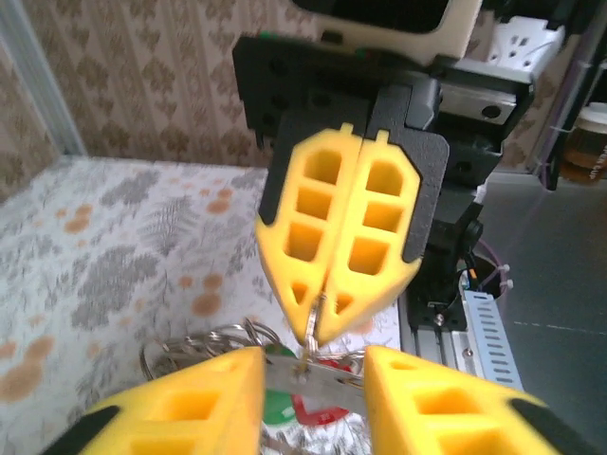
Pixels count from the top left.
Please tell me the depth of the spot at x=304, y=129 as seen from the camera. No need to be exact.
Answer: ~5 inches
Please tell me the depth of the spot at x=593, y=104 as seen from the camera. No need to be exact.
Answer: ~26 inches
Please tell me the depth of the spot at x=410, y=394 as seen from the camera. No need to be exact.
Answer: ~3 inches
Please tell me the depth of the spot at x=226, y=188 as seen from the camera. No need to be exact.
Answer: ~28 inches
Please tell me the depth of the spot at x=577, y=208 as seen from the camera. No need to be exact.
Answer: ~26 inches
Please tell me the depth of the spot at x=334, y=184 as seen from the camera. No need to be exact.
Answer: ~5 inches
